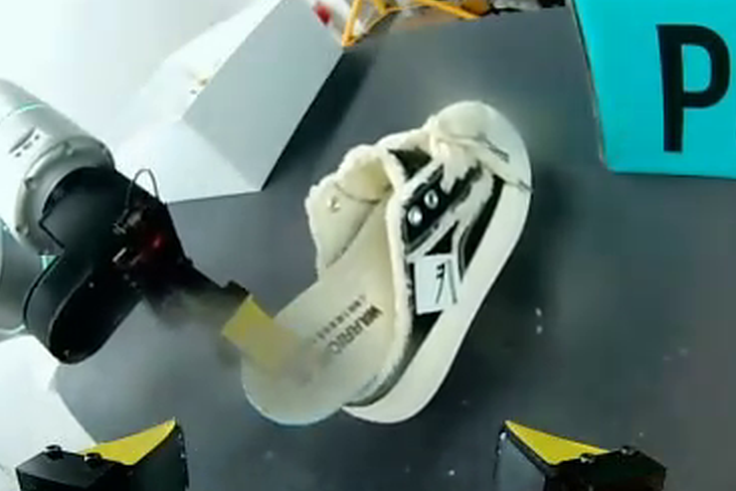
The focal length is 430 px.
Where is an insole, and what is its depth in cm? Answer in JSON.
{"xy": [338, 318], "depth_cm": 24.4}
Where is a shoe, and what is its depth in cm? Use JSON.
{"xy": [419, 212], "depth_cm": 23.7}
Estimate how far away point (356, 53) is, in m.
0.583
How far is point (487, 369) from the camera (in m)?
0.260
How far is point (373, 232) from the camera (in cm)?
26.8
